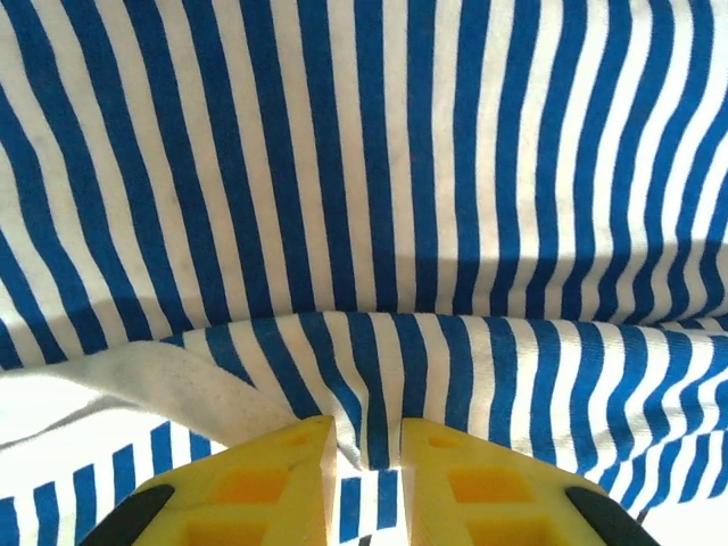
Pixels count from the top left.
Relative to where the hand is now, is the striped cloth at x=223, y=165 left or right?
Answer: Left
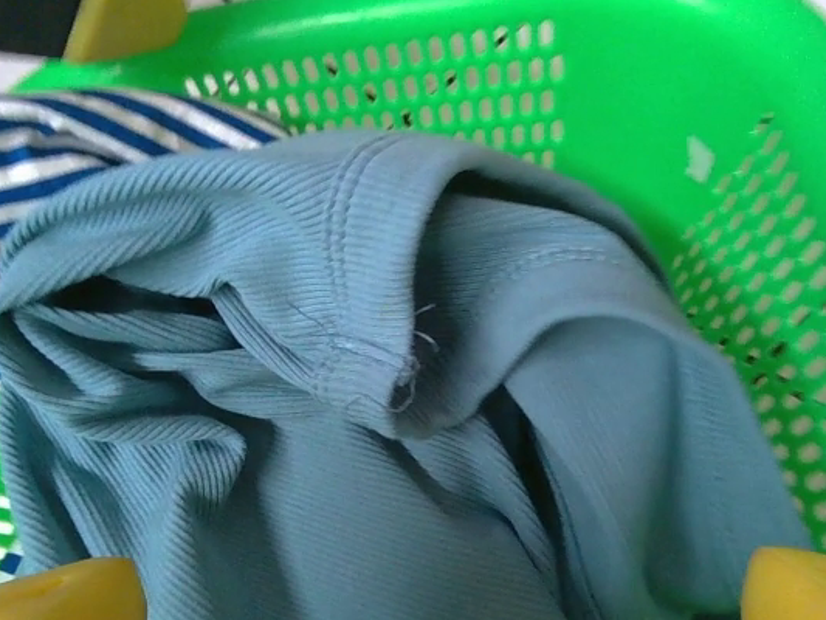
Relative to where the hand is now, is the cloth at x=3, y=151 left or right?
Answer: Left
